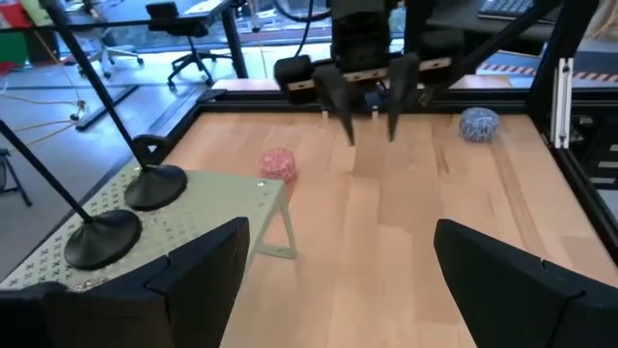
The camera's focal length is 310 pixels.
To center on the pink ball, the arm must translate left.
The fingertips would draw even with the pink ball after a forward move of 41 cm.
